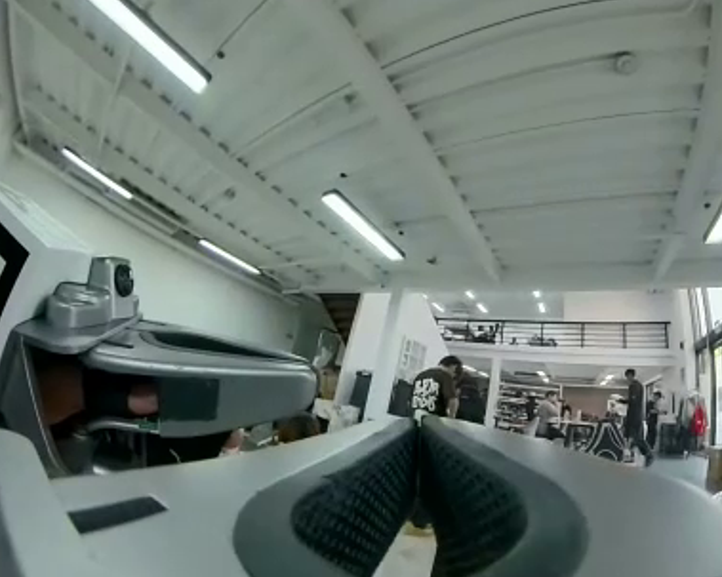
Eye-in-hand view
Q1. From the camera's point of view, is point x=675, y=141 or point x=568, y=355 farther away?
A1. point x=568, y=355

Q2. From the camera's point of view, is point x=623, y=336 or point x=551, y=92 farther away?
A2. point x=623, y=336

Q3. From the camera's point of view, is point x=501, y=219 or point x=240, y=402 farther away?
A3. point x=501, y=219

